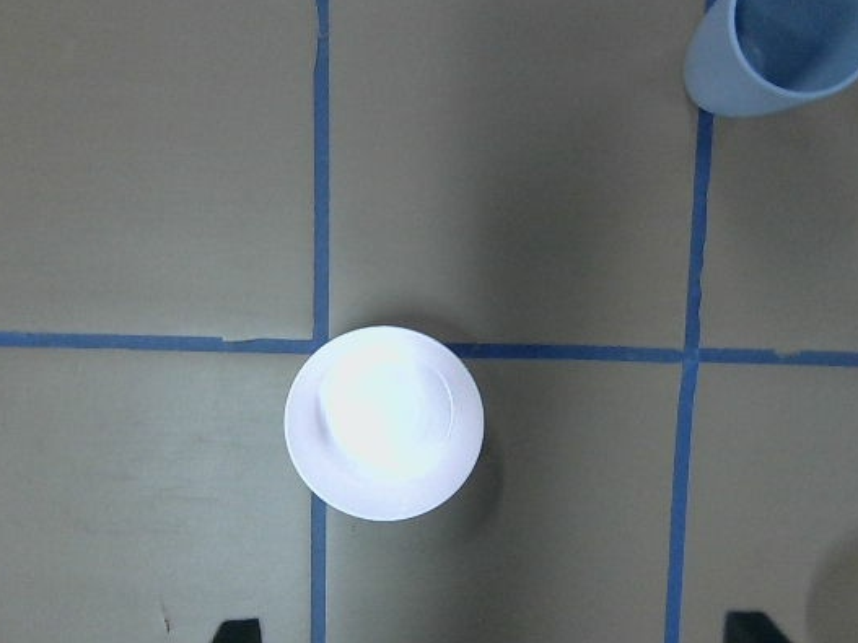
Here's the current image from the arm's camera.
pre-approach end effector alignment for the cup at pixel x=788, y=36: 0.19 meters right, 0.21 meters up
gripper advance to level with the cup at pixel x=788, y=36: 0.31 meters
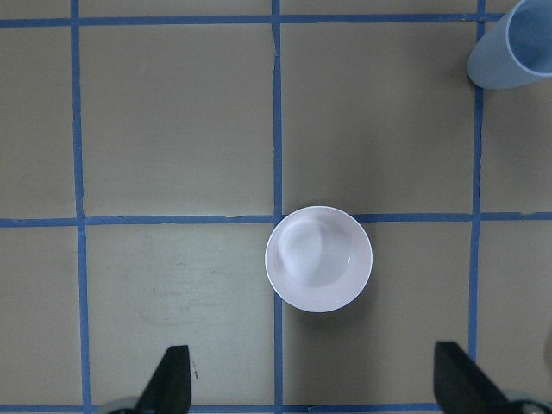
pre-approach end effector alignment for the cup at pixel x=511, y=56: 0.20 meters right, 0.18 meters up
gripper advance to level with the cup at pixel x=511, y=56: 0.24 meters
